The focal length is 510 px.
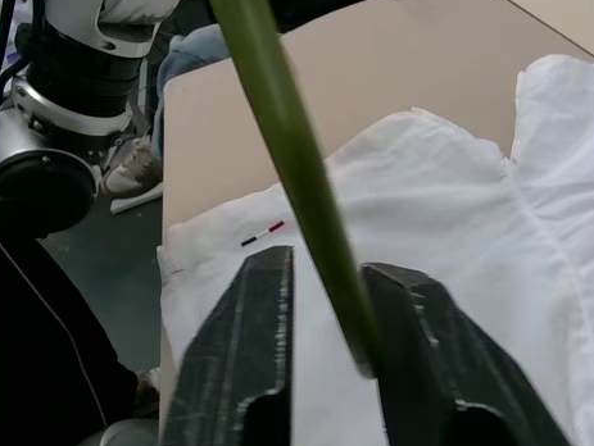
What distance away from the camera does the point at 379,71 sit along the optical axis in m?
0.500

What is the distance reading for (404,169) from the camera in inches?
15.00

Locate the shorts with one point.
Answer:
(553,213)

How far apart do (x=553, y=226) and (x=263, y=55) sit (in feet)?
0.900

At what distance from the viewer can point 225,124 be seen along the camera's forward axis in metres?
0.518

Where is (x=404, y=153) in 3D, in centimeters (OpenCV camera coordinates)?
(8.2, -5.4, 39.1)

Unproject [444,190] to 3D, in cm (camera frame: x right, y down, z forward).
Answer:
(10.2, -2.3, 35.2)

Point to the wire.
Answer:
[270, 110]

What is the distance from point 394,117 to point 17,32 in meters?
0.270

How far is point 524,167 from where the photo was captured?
33.5 centimetres

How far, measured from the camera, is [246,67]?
0.070 m

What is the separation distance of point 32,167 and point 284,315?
272mm

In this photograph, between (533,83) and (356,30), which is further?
(356,30)

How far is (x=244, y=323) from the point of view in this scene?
68mm

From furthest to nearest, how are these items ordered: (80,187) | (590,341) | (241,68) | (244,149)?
(244,149) → (80,187) → (590,341) → (241,68)

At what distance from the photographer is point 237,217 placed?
1.329 ft

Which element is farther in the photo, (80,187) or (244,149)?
(244,149)

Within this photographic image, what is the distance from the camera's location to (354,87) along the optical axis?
0.492 meters

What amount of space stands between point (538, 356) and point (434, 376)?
21.2cm
